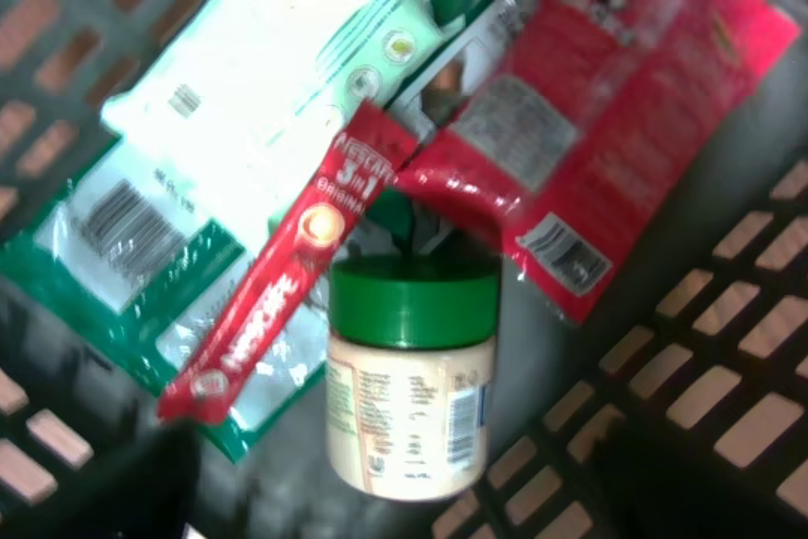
To measure how far the barcode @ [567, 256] is from the gripper, holding the tape's zero end at the gripper, which way would the tape run as seen from the camera, right or left? Format: JSON
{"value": "right"}

Which direction, right or left, would the barcode travel in this view if relocated farther from the gripper on the same side? Format: JSON
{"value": "right"}

